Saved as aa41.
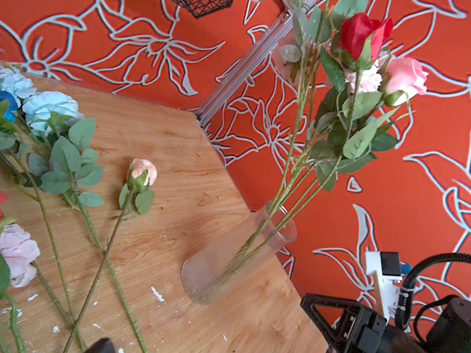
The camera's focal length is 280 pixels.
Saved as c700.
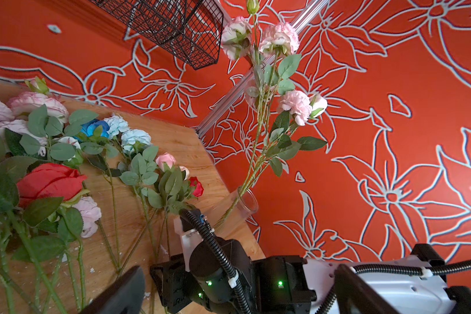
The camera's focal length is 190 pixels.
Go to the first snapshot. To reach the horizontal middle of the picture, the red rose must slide left.
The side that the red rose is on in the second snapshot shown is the left.
